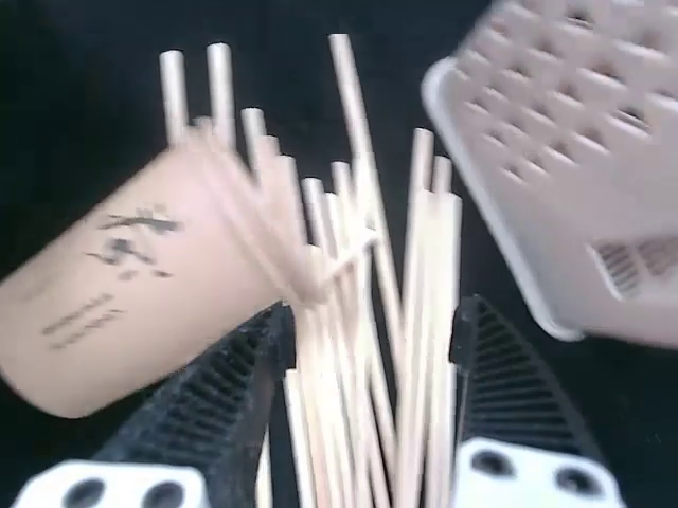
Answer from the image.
The wooden chopsticks @ 337,213 is how far from the camera?
Answer:
21.7 centimeters
The spot at pixel 60,298 is how far from the camera?
Answer:
14.6 centimeters
The spot at pixel 349,392 is how far from the camera?
Answer:
21.1 centimeters
